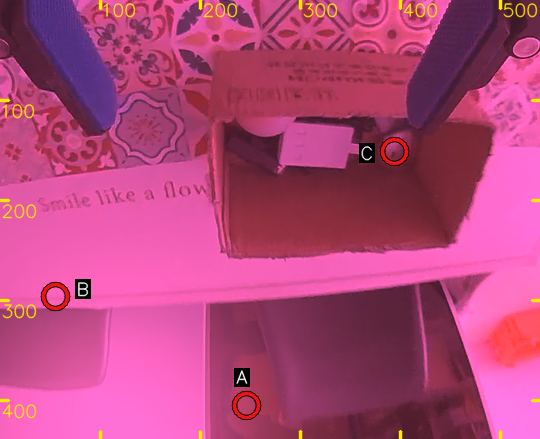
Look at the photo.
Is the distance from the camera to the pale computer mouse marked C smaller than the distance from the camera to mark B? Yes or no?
Yes.
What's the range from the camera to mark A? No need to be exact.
1143 millimetres.
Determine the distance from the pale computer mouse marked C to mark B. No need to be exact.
617 millimetres.
